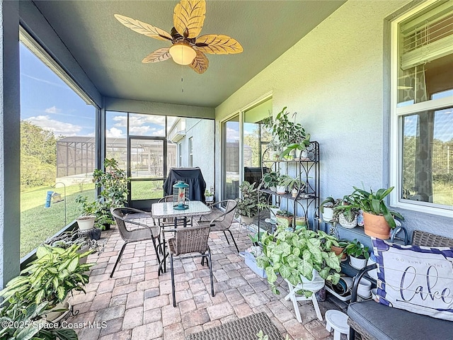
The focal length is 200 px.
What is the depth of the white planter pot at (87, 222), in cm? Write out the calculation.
Edge pixels: (76, 220), (95, 220)
Real span ≈ 32.1 cm
Span in the image = 95 - 76 = 19 px
Distance = focal length * real span / span in the image = 200 * 32.1 / 19 = 337.9 cm
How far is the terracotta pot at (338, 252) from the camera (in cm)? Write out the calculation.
Edge pixels: (333, 246), (345, 259)
Real span ≈ 16.9 cm
Span in the image = sqrt((345 - 333)^2 + (259 - 246)^2) = 18 px
Distance = focal length * real span / span in the image = 200 * 16.9 / 18 = 187.8 cm
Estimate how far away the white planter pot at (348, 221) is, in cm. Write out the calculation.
Edge pixels: (338, 220), (357, 220)
Real span ≈ 17.1 cm
Span in the image = 357 - 338 = 19 px
Distance = focal length * real span / span in the image = 200 * 17.1 / 19 = 180.0 cm
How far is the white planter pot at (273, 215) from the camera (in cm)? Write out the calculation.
Edge pixels: (274, 207), (274, 222)
Real span ≈ 21.7 cm
Span in the image = 222 - 207 = 15 px
Distance = focal length * real span / span in the image = 200 * 21.7 / 15 = 289.3 cm
